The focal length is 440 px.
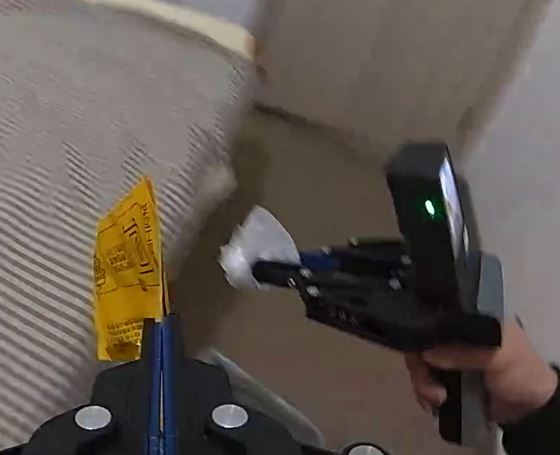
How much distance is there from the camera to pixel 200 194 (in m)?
0.59

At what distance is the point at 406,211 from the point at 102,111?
0.51 metres

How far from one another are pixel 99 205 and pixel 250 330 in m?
0.60

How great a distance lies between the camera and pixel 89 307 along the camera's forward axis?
0.39 metres

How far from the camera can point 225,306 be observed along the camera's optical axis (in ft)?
3.31

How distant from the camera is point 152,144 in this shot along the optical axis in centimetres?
57.7

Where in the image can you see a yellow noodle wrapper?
(129,274)

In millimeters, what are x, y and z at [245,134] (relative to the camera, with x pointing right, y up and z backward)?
(-108, 313, -1471)

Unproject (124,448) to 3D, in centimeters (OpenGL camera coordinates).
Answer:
(-2.7, -4.2, -7.2)

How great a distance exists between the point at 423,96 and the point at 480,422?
55.40 inches

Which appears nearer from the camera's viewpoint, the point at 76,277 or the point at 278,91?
the point at 76,277

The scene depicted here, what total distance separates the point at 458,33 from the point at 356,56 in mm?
373

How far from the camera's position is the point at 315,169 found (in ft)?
4.82

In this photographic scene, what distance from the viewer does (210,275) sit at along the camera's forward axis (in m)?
1.05

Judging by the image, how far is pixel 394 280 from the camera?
28.2 centimetres

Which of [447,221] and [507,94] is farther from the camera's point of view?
[507,94]

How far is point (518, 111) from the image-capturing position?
1.33m

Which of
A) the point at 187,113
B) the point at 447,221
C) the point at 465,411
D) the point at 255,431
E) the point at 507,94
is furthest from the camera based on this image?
the point at 507,94
